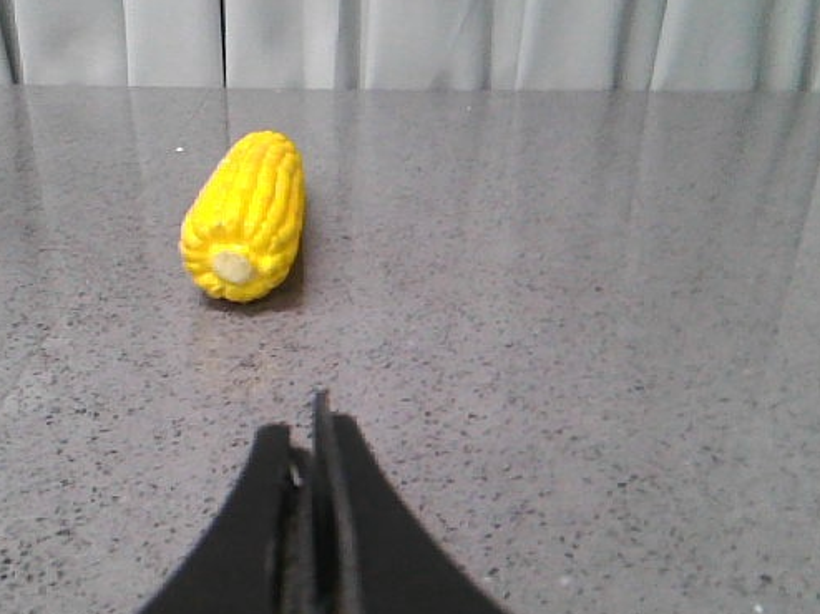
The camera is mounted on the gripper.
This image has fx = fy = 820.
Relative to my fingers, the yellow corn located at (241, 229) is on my left.
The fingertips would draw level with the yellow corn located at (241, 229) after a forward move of 22.4 cm.
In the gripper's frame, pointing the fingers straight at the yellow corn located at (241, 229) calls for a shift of 2.6 cm to the left and 3.7 cm down.
